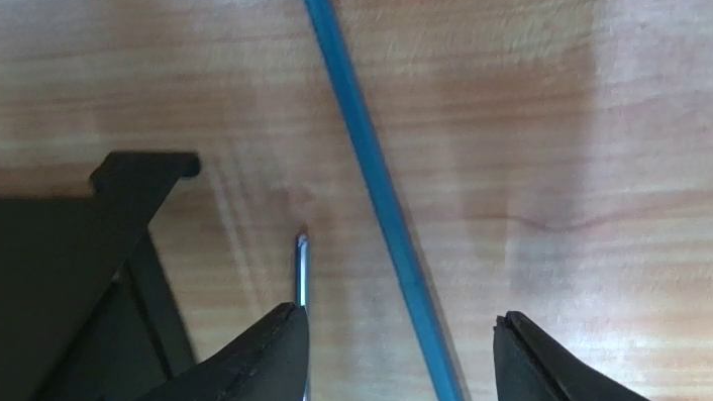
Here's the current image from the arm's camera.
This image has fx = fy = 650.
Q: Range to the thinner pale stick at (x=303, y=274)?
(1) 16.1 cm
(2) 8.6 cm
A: 1
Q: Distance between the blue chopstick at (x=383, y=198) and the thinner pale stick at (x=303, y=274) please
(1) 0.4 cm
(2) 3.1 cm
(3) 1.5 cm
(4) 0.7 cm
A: 2
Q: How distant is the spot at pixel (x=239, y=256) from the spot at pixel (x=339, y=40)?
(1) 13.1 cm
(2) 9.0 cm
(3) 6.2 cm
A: 3
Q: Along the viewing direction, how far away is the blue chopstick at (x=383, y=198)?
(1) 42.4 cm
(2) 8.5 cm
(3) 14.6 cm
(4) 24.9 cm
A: 3
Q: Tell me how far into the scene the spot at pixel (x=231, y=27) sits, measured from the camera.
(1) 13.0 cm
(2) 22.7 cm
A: 1
